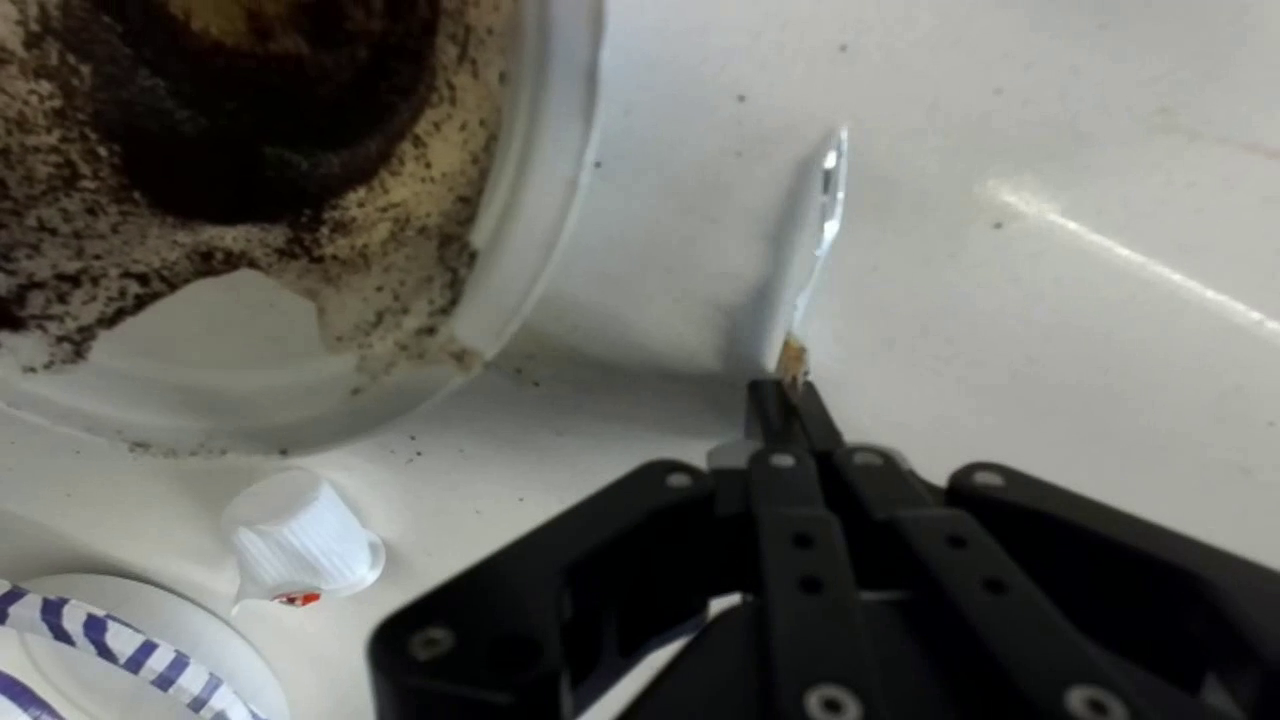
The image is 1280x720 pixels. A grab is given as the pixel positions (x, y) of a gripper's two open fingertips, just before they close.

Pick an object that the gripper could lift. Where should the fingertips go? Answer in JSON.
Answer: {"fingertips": [[312, 419], [333, 626]]}

